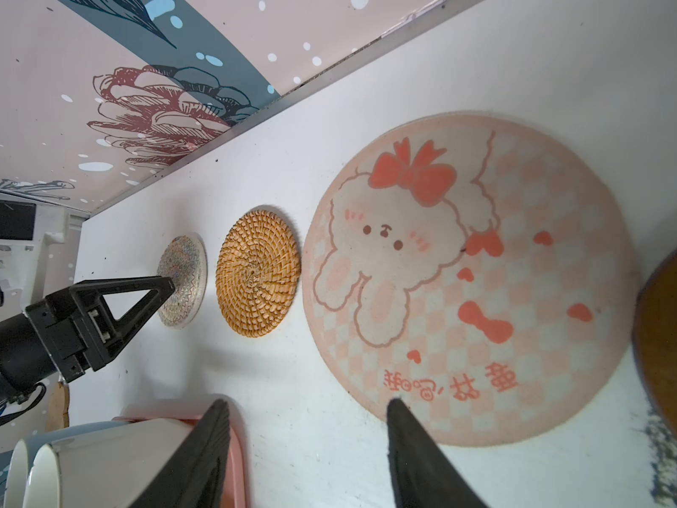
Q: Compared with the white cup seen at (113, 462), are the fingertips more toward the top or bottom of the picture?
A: top
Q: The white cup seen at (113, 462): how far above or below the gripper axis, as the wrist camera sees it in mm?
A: down by 129
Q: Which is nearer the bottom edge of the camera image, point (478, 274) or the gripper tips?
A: the gripper tips
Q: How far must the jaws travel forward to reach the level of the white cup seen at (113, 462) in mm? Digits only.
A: 56
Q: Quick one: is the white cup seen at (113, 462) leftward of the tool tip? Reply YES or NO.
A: YES
